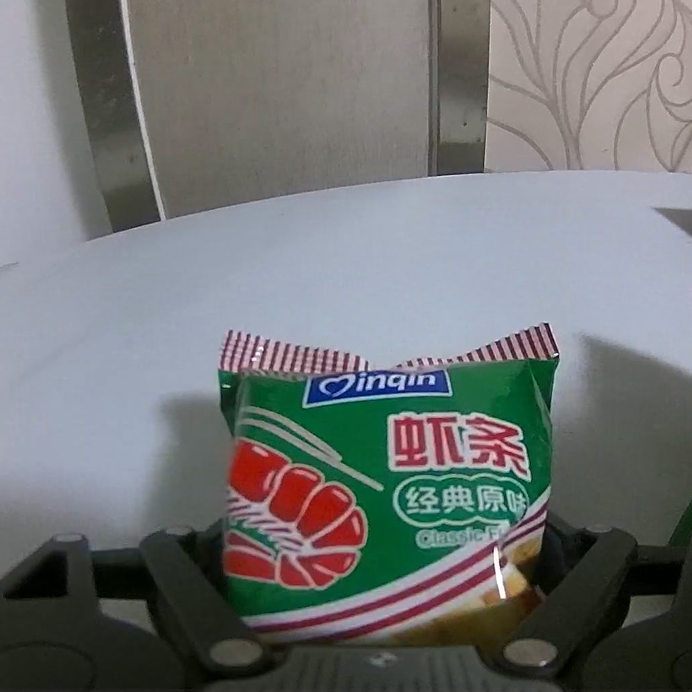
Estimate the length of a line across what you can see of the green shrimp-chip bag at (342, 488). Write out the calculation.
True size ≈ 6.8 cm
Edge pixels: (228, 491), (549, 485)
Apparent size = √((549 − 228)² + (491 − 485)²) = 321 px
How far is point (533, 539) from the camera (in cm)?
9.6
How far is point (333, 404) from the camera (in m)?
0.109
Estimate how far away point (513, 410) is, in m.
0.113
